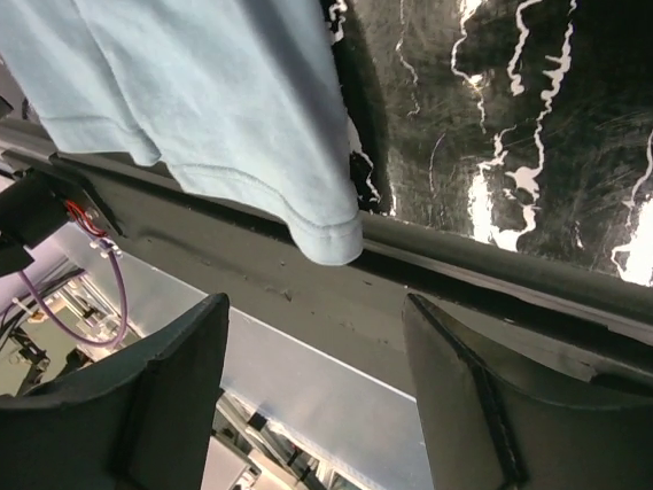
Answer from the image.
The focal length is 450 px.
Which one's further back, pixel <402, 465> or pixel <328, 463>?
Pixel <328, 463>.
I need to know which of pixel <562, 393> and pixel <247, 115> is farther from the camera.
Pixel <247, 115>.
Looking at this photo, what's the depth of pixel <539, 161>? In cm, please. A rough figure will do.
Approximately 14 centimeters.
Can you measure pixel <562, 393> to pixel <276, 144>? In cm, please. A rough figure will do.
Approximately 14 centimeters.
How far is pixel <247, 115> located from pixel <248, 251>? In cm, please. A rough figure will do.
Approximately 14 centimeters.
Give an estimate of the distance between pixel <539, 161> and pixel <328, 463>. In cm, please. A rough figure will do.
Approximately 66 centimeters.
